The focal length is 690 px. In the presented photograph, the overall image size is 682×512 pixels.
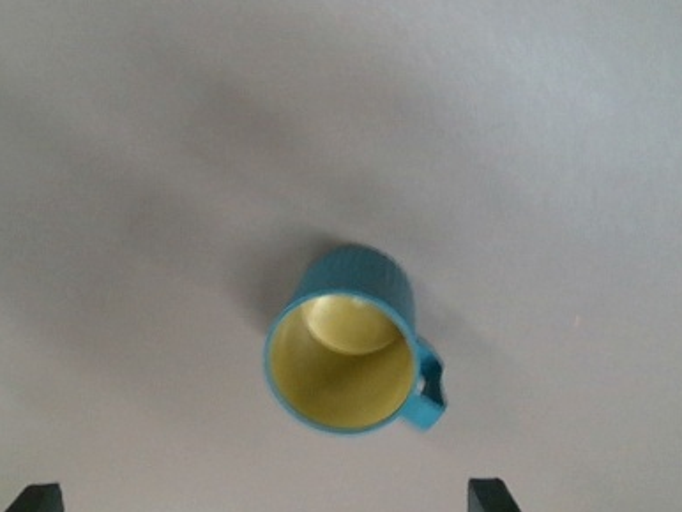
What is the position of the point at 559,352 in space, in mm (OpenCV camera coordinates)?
(137, 61, 439)

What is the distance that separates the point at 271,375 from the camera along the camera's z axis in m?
0.370

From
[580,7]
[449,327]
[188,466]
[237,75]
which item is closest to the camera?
[580,7]

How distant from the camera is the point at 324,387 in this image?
406 millimetres

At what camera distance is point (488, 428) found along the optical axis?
18.10 inches

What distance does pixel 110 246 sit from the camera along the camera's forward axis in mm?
455

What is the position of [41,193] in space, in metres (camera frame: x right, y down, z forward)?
(-0.202, -0.042, 0.449)

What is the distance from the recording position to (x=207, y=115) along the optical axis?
16.60 inches

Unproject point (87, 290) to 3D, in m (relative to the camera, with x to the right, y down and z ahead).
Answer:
(-0.176, 0.024, 0.466)

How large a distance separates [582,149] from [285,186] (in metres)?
0.178

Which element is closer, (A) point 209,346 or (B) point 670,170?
(B) point 670,170

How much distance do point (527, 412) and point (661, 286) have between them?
11.5cm

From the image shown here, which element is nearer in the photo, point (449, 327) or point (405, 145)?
point (405, 145)

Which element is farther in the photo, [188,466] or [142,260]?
[188,466]

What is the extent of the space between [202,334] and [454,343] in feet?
0.555

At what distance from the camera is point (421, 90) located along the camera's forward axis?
1.321 ft

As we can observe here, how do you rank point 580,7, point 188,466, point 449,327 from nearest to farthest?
point 580,7 < point 449,327 < point 188,466

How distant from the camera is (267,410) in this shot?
18.77 inches

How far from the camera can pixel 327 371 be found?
16.64 inches

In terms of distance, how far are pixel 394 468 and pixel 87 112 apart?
31.6 centimetres

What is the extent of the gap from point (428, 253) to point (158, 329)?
0.192 metres

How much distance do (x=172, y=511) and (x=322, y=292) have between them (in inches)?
10.44

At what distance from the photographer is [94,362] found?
0.482 meters
